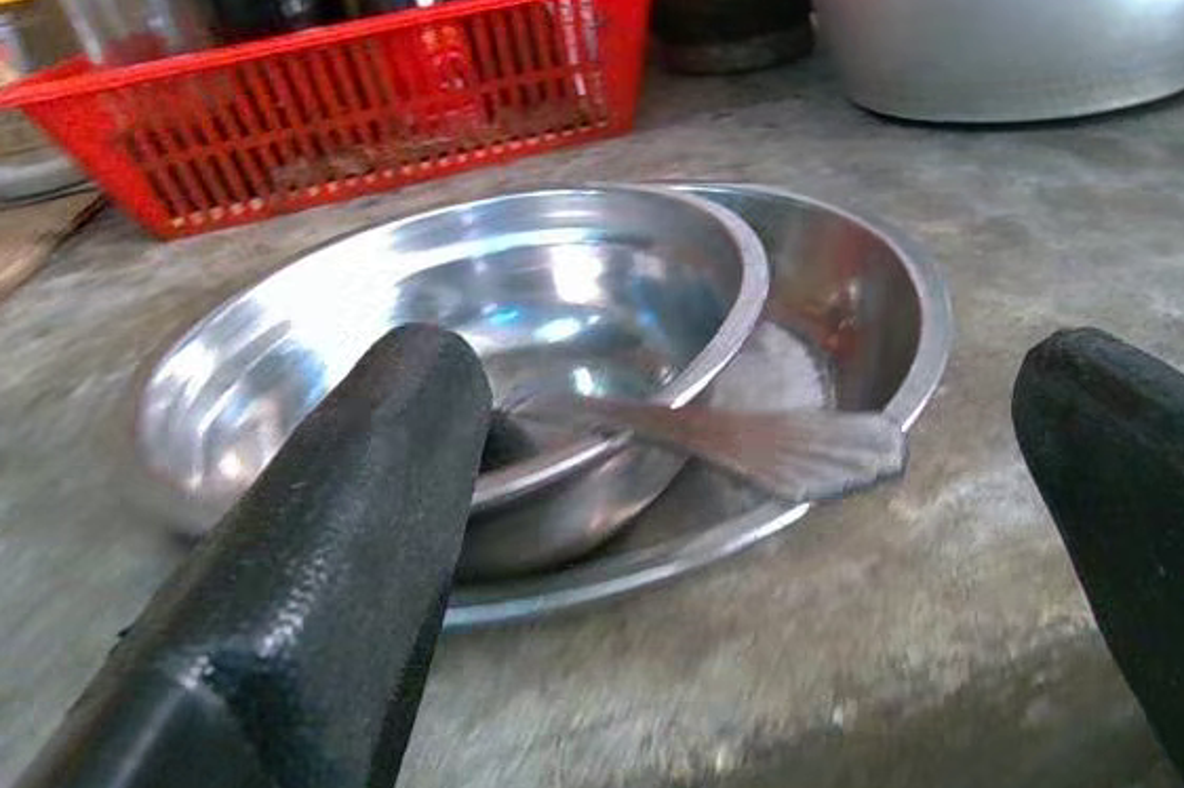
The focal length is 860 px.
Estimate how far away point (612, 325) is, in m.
0.240
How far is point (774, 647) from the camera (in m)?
0.155
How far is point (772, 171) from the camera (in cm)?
37.4
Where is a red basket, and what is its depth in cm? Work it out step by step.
Location: (222, 138)
Opposite edges: (78, 160), (645, 32)
Size in pixels = √((645 - 78)² + (160 - 32)²) = 581 px
Real size ≈ 26.7 cm
Depth = focal length × real size / size in pixels = 860 × 26.7 / 581 = 39.5 cm
